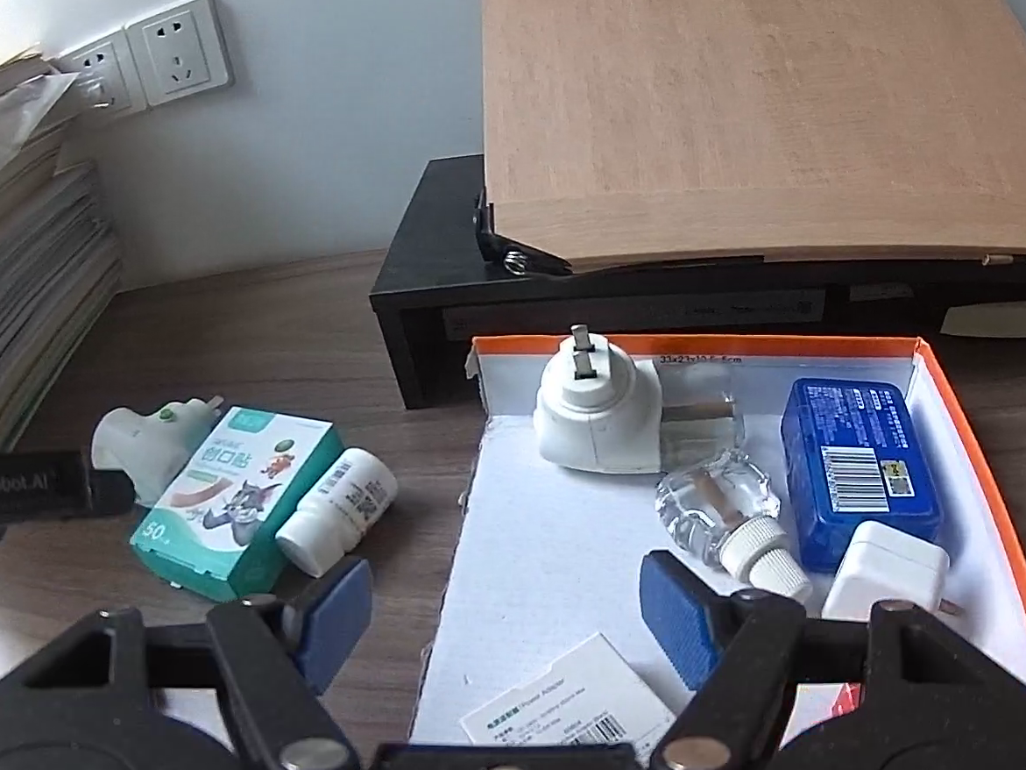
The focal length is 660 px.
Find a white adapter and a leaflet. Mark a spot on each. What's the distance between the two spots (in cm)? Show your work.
White adapter: pixel (598, 413), depth ~ 26.3 cm
Leaflet: pixel (571, 698), depth ~ 19.6 cm
Offset across the image ~ 9.3 cm
Depth offset = 26.3 - 19.6 = 6.7 cm
Total distance = sqrt(offset across the image**2 + depth offset**2) = sqrt(9.3**2 + 6.7**2) = 11.5 cm
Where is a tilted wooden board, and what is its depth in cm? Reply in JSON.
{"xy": [764, 103], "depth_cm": 30.4}
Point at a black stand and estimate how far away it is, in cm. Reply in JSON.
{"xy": [764, 313], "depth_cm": 37.0}
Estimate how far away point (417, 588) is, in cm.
27.1
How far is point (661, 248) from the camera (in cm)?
27.7
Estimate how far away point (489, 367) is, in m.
0.322
